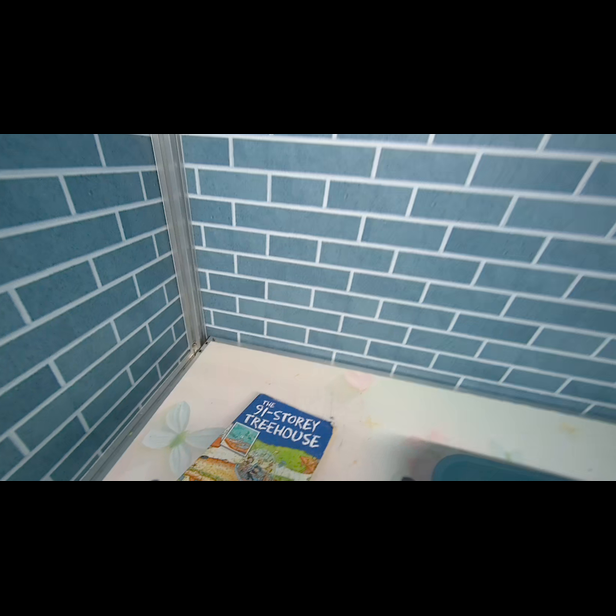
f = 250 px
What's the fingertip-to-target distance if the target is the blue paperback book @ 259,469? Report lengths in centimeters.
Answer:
23.0 cm.
